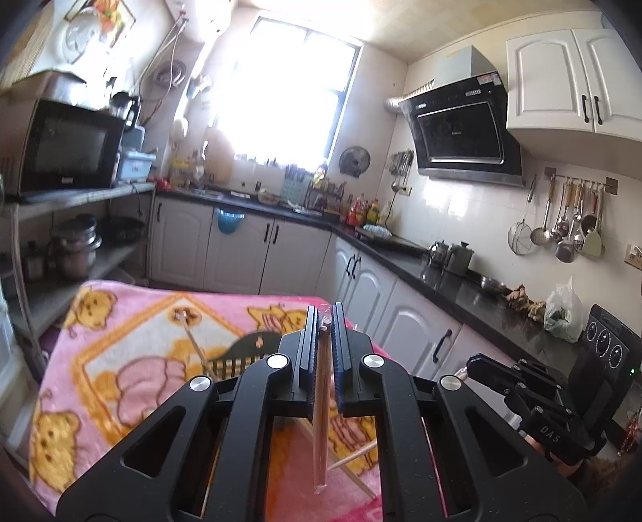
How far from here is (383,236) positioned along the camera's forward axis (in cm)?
140.7

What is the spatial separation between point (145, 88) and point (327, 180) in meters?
1.726

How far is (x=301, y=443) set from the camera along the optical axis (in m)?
0.310

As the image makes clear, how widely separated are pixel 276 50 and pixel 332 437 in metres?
2.788

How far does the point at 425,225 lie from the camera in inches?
64.95

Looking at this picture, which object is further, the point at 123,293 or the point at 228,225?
the point at 228,225

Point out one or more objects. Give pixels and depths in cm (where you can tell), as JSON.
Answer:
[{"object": "black counter", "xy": [462, 289]}, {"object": "pink bear-print blanket", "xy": [120, 361], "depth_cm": 31.9}, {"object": "plastic-wrapped chopstick", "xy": [321, 426]}]

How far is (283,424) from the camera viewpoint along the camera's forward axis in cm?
32.6

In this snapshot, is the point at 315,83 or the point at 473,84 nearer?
the point at 473,84

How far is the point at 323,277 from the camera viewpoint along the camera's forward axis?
177.4cm

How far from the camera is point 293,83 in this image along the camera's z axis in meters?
1.945

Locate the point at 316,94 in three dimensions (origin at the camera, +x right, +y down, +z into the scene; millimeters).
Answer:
(-36, -1562, 2038)

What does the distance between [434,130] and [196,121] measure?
6.128 ft

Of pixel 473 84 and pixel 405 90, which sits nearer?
pixel 473 84

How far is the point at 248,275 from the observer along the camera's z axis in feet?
5.519

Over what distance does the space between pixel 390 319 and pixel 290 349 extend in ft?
3.244

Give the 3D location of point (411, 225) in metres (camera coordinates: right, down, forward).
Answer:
(0.699, -0.233, 1.807)

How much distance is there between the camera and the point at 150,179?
125.5 cm
